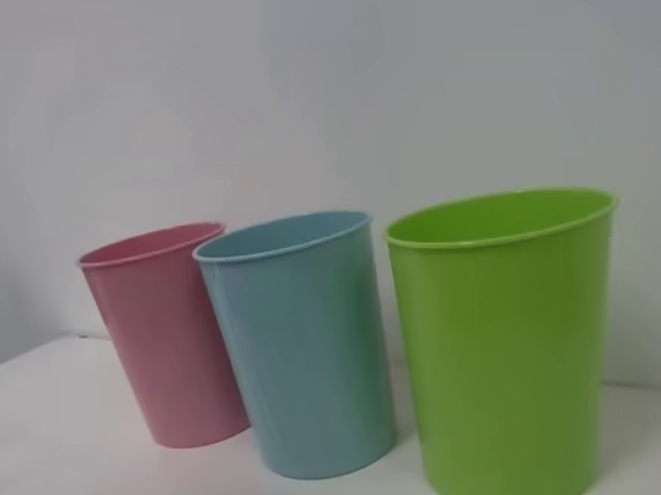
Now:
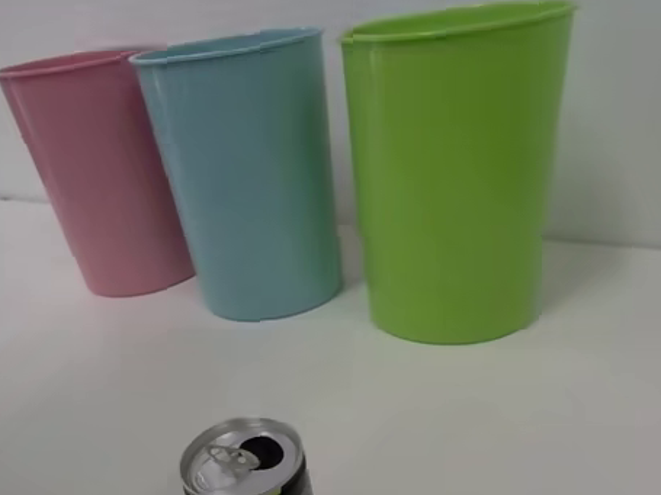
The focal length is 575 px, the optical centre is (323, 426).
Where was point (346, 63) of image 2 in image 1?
[393, 260]
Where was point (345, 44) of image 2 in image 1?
[391, 244]
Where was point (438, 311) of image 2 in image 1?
[493, 484]
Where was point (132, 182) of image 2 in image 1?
[195, 347]
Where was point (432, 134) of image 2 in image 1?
[479, 327]
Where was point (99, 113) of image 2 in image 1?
[166, 292]
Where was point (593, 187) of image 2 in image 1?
[650, 338]
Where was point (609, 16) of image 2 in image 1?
[650, 188]
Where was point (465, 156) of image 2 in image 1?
[514, 346]
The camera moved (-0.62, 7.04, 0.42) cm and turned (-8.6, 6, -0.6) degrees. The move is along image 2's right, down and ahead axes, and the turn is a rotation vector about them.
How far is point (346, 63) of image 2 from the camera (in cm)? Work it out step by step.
Same point in image 1: (393, 260)
Lens distortion: too large to triangulate
Depth by eye ≈ 39.1 cm
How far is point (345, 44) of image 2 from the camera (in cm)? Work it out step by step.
Same point in image 1: (391, 244)
Lens distortion: too large to triangulate
Depth by eye ≈ 38.1 cm
